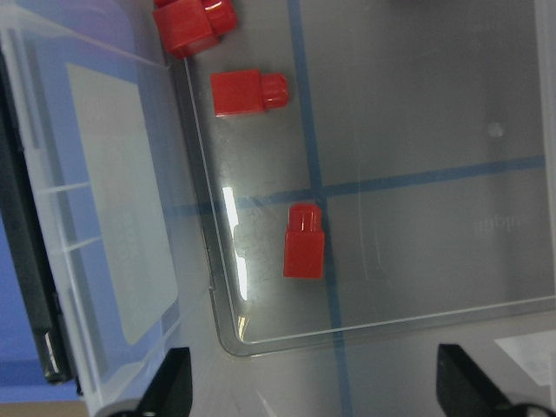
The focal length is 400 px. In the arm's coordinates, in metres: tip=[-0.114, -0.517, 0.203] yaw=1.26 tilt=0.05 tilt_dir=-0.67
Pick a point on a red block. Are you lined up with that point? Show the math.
Red block: pixel (304, 251)
Spot straight below the gripper: (299, 251)
Error right in the picture ≈ 0.003 m
Error up in the picture ≈ -0.001 m
Picture right, in the arm's axes = (cos(yaw), sin(yaw)) = (cos(1.26), sin(1.26)) = (0.306, 0.952)
Picture up, in the arm's axes = (-sin(yaw), cos(yaw)) = (-0.952, 0.306)
Move = error right × picture right + error up × picture up = 0.003 × (0.306, 0.952) + (-0.001) × (-0.952, 0.306) = (0.002, 0.003) m
Target = tip + move = (-0.114, -0.517) + (0.002, 0.003) = (-0.112, -0.514) m
Length of the move = √(0.002² + 0.003²) = 0.004 m
Lined up (within 0.02 m)? 0.004 < 0.02, so yes
